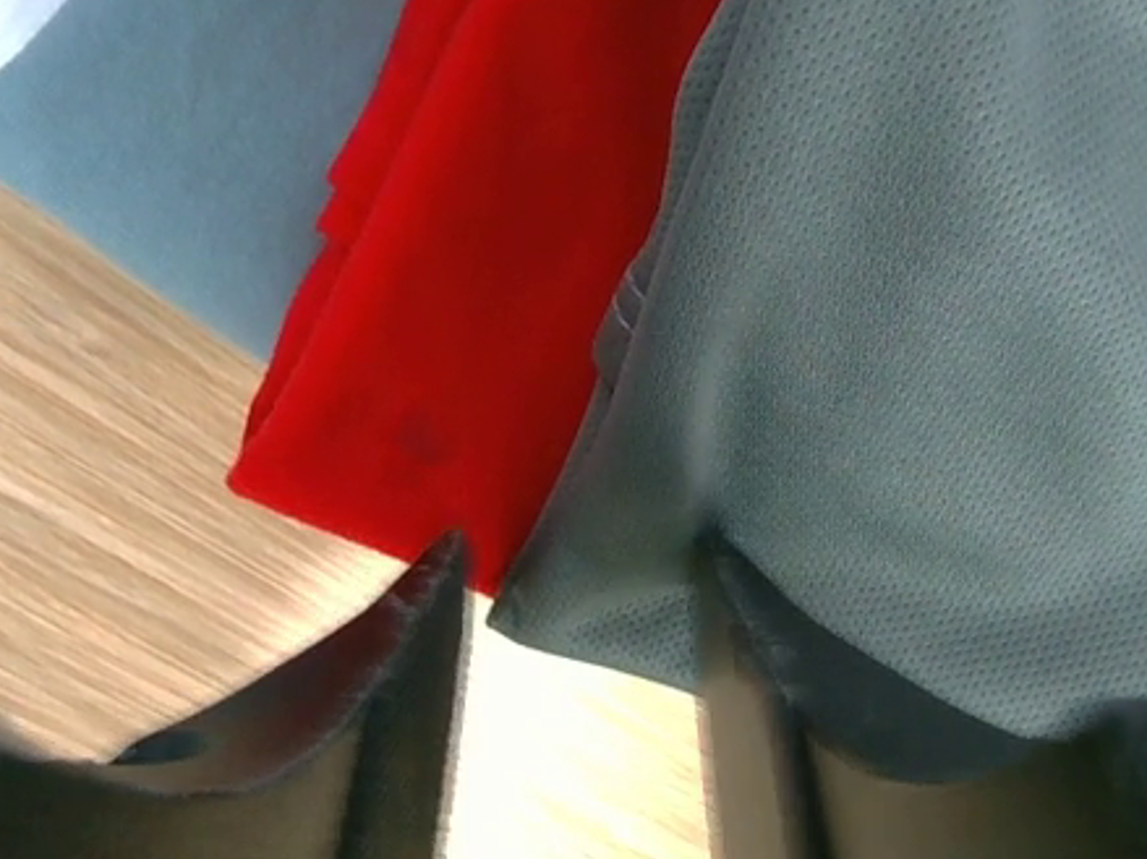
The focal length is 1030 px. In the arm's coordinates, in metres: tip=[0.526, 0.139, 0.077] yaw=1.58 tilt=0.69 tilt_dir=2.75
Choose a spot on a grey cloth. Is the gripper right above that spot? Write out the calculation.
Grey cloth: pixel (1035, 345)
Spot straight below the gripper: (588, 556)
Offset right in the image ≈ 0.042 m
Offset up in the image ≈ 0.036 m
Image right, in the arm's axes = (cos(yaw), sin(yaw)) = (cos(1.58), sin(1.58)) = (-0.009, 1.000)
Image up, in the arm's axes = (-sin(yaw), cos(yaw)) = (-1.000, -0.009)
Move = offset right × image right + offset up × image up = 0.042 × (-0.009, 1.000) + 0.036 × (-1.000, -0.009) = (-0.036, 0.042) m
Target = tip + move = (0.526, 0.139) + (-0.036, 0.042) = (0.490, 0.181) m
Distance to move = √((-0.036)² + 0.042²) = 0.055 m
Lined up (within 0.02 m)? 0.055 ≥ 0.02, so no
